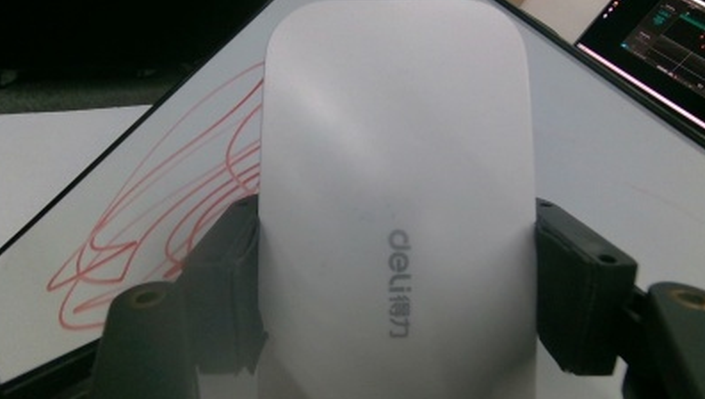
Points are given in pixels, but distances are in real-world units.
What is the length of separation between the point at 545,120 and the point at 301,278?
114 millimetres

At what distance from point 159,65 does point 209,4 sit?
313 millimetres

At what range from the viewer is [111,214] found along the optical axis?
0.180 meters

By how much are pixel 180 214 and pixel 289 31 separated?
11.0 centimetres

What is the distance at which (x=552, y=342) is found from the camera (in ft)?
0.255

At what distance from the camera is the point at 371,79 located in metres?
0.088

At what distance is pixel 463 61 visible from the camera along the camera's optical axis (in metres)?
0.088

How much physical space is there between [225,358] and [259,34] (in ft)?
0.512

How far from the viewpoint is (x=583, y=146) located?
5.51 inches

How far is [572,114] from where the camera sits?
143 millimetres

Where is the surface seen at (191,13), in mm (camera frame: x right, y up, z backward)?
(-556, 643, -1323)

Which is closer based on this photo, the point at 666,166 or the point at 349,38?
the point at 349,38

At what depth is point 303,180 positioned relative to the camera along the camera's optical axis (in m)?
0.085

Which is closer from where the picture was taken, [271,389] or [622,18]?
[271,389]

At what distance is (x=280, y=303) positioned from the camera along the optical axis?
0.084 meters

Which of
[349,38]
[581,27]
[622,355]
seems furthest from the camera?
[581,27]

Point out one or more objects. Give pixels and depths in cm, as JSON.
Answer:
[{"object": "white eraser", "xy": [396, 203], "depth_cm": 8.3}, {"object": "cropped screen", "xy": [680, 43], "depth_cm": 120.1}, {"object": "red scribble", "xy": [155, 241], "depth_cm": 17.0}]

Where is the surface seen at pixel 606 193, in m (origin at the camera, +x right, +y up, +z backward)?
(0.089, 0.002, -0.135)
